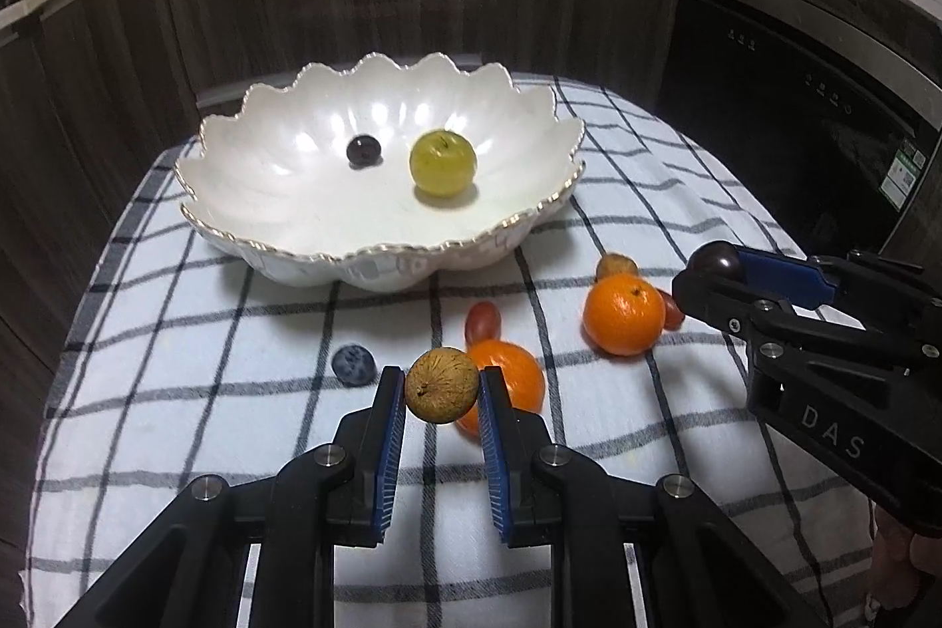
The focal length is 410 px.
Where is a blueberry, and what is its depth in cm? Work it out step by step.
Pixel: (352, 365)
Endpoints: (348, 344), (358, 387)
Apparent size = √((358 - 348)² + (387 - 344)²) = 44 px
True size ≈ 2.3 cm
Depth = focal length × true size / apparent size = 410 × 2.3 / 44 = 21.4 cm
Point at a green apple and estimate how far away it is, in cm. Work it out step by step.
Pixel: (442, 161)
Endpoints: (409, 157), (476, 171)
Apparent size = √((476 - 409)² + (171 - 157)²) = 68 px
True size ≈ 4.7 cm
Depth = focal length × true size / apparent size = 410 × 4.7 / 68 = 28.3 cm
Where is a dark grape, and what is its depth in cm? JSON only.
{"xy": [362, 149], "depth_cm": 31.9}
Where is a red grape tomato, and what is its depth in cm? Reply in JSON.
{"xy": [483, 322], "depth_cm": 21.4}
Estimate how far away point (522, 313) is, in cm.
23.5
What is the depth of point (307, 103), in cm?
34.7
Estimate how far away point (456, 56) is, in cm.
71.3
